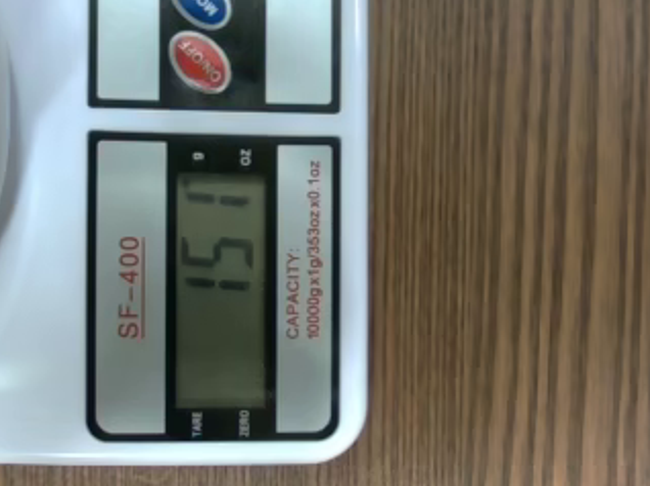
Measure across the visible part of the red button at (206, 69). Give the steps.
Physical span ~ 1.6 cm
Edge pixels: (174, 37), (226, 89)
Apparent span = sqrt((226 - 174)**2 + (89 - 37)**2) = 74 px
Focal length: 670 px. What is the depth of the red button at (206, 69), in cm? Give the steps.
Distance from the camera = focal length * physical span / apparent span = 670 * 1.6 / 74 = 14.5 cm
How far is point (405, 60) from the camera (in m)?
0.165
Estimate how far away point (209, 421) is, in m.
0.147
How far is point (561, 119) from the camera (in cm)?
16.4
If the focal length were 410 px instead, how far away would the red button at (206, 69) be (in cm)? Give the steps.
Distance from the camera = focal length * physical span / apparent span = 410 * 1.6 / 74 = 8.9 cm
